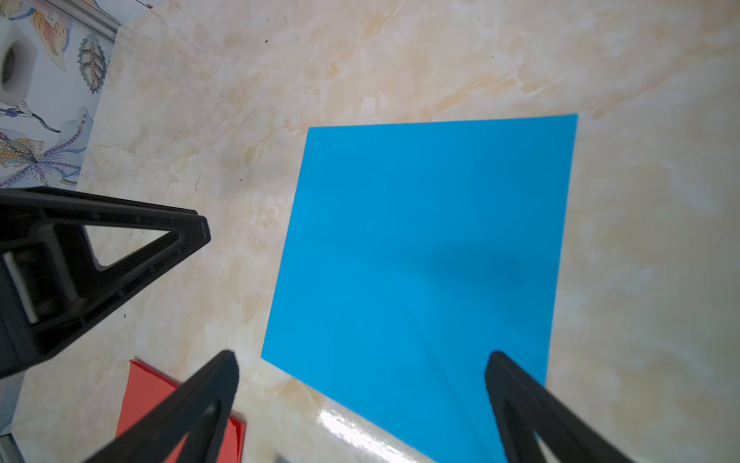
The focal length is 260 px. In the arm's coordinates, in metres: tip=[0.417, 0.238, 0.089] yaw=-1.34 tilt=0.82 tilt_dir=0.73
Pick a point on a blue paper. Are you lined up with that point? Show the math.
Blue paper: at (417, 278)
Where the gripper would land if lowered vertically: (418, 340)
Gap right in the picture ≈ 0.001 m
Gap up in the picture ≈ 0.035 m
Picture right, in the arm's axes = (cos(yaw), sin(yaw)) = (cos(-1.34), sin(-1.34)) = (0.229, -0.973)
Picture up, in the arm's axes = (-sin(yaw), cos(yaw)) = (0.973, 0.229)
Move = gap right * picture right + gap up * picture up = 0.001 * (0.229, -0.973) + 0.035 * (0.973, 0.229) = (0.034, 0.007) m
Target = tip + move = (0.417, 0.238) + (0.034, 0.007) = (0.451, 0.245) m
Distance to move = sqrt(0.034^2 + 0.007^2) = 0.035 m
Lined up (within 0.02 m)? 0.035 >= 0.02, so no
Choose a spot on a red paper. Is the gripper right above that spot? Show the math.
Red paper: at (150, 388)
Where the gripper would land if lowered vertically: (418, 340)
Gap right in the picture ≈ -0.289 m
Gap up in the picture ≈ -0.068 m
Picture right, in the arm's axes = (cos(yaw), sin(yaw)) = (cos(-1.34), sin(-1.34)) = (0.229, -0.973)
Picture up, in the arm's axes = (-sin(yaw), cos(yaw)) = (0.973, 0.229)
Move = gap right * picture right + gap up * picture up = -0.289 * (0.229, -0.973) + (-0.068) * (0.973, 0.229) = (-0.132, 0.266) m
Target = tip + move = (0.417, 0.238) + (-0.132, 0.266) = (0.285, 0.504) m
Distance to move = sqrt((-0.132)^2 + 0.266^2) = 0.297 m
Lined up (within 0.02 m)? 0.297 >= 0.02, so no
